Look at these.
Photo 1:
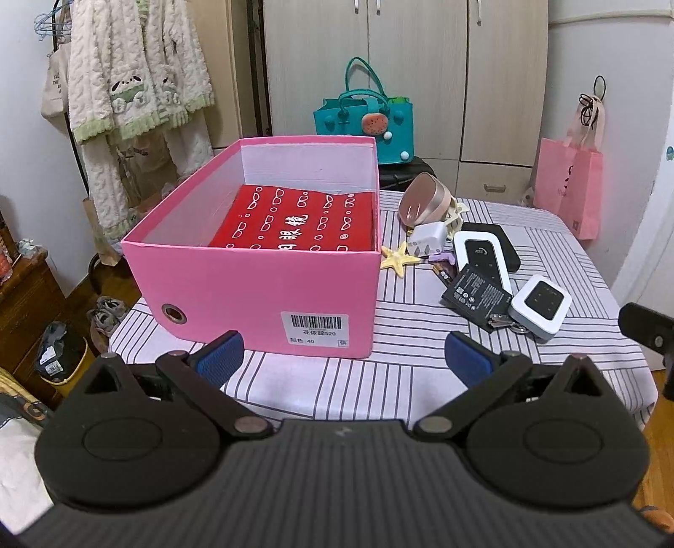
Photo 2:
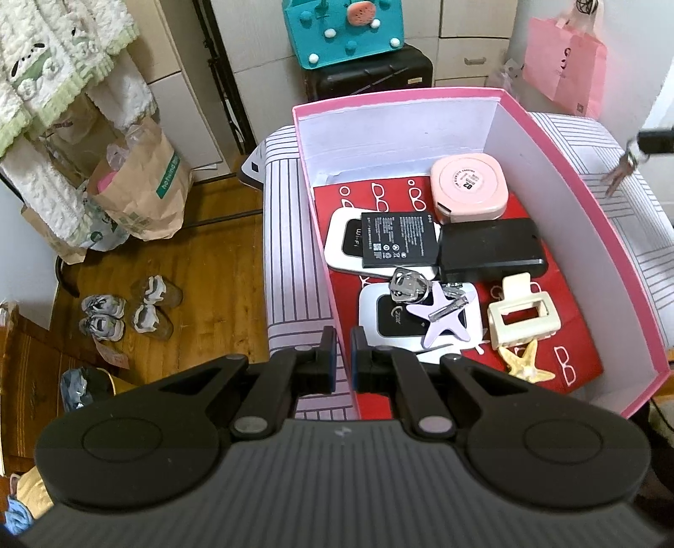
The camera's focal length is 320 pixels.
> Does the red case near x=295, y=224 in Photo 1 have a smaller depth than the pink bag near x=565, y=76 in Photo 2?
Yes.
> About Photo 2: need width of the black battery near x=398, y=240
~64 mm.
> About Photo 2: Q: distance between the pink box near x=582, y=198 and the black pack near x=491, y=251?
~90 mm.
